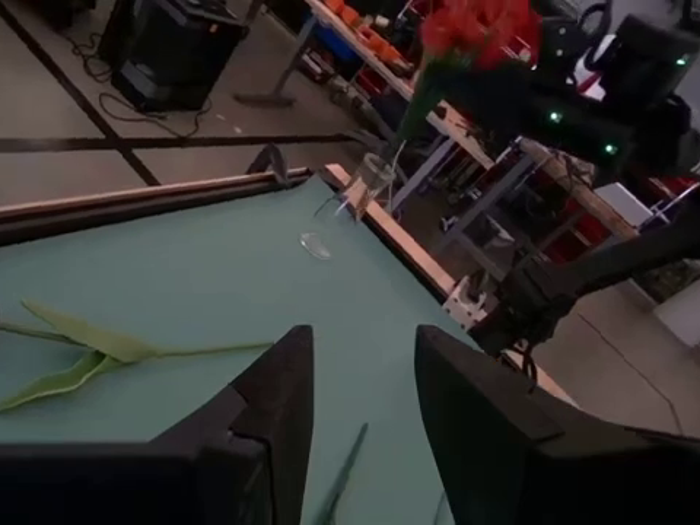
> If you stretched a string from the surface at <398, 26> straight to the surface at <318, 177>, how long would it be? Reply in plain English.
A straight line from the surface at <398, 26> to the surface at <318, 177> would be 2953mm long.
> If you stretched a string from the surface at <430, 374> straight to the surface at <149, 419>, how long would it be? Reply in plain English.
A straight line from the surface at <430, 374> to the surface at <149, 419> would be 295mm long.
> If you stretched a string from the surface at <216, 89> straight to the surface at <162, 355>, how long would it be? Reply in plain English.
A straight line from the surface at <216, 89> to the surface at <162, 355> would be 2946mm long.
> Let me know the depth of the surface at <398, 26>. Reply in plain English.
Relative to the camera, the surface at <398, 26> sits at a depth of 3274mm.
